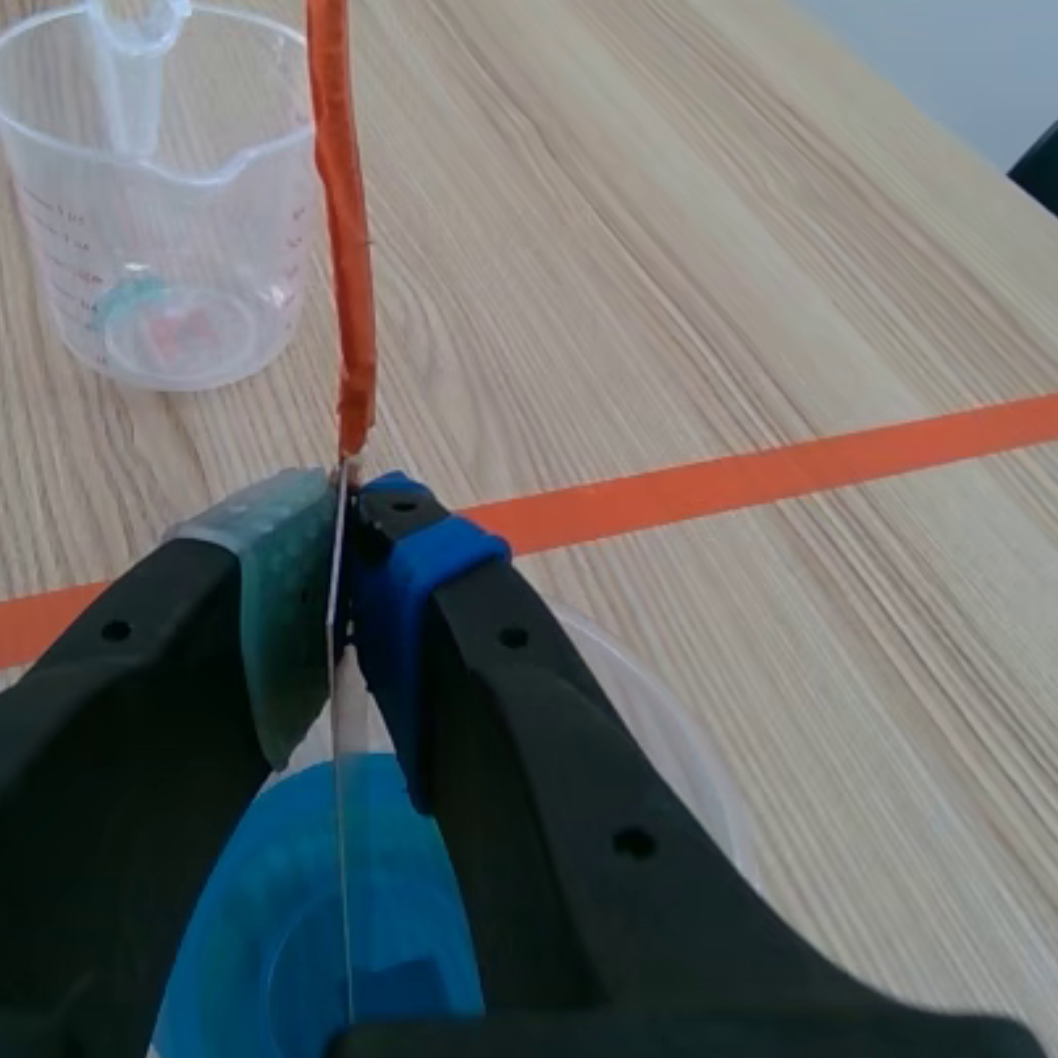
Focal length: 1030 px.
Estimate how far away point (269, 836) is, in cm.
18.6
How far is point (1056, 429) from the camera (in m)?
0.358
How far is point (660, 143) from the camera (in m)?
0.455
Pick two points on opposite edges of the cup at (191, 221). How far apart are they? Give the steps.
Real span ≈ 11.3 cm
Endpoints: (125, 20), (243, 379)
Span in pixels = √((243 − 125)² + (379 − 20)²) = 378 px
